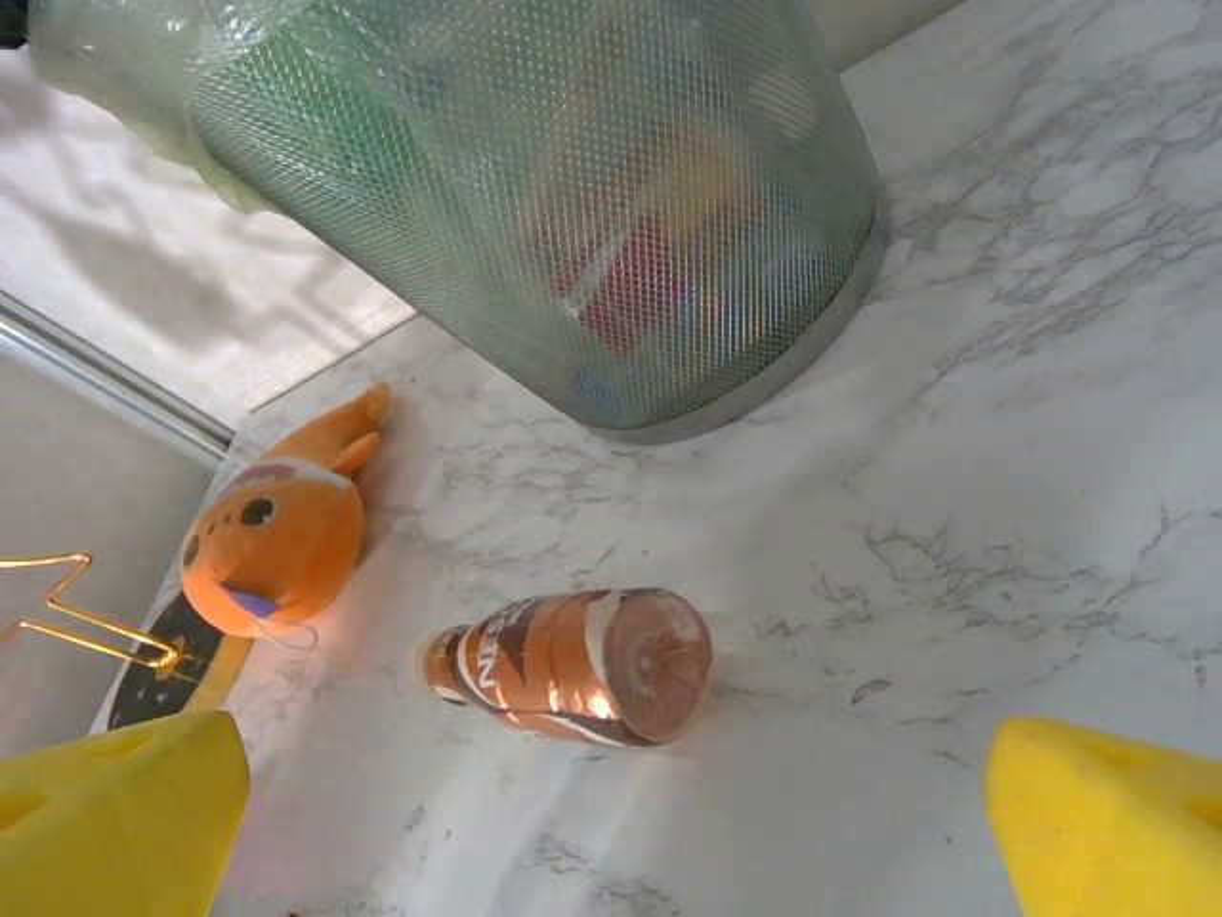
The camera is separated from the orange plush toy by 44.1 centimetres.
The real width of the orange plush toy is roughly 9.1 centimetres.
